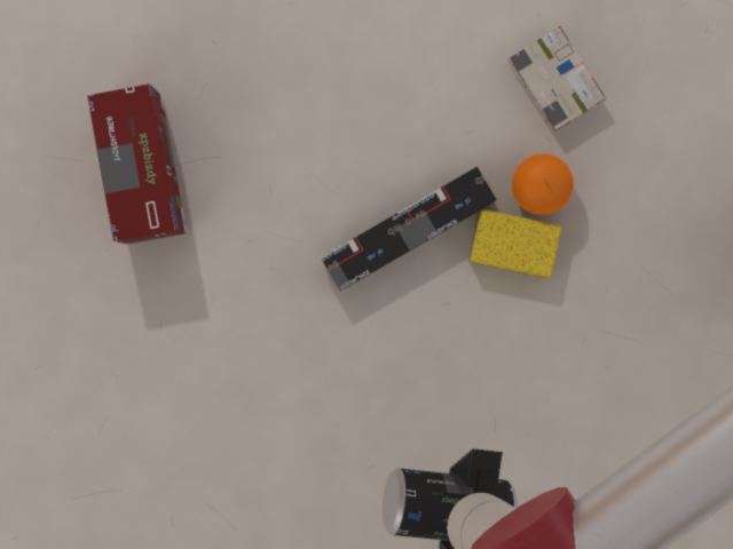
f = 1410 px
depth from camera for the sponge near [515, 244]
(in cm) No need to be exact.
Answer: 155
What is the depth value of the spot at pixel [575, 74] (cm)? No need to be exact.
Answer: 155
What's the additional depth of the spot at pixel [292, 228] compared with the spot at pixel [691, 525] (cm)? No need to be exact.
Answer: 48
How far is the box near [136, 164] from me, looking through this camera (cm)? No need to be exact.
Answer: 149
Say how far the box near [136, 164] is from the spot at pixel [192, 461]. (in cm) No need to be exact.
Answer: 34
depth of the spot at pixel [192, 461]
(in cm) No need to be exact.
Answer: 158
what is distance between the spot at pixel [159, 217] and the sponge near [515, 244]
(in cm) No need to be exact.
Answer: 39
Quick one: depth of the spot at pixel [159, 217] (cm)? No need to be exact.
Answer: 149
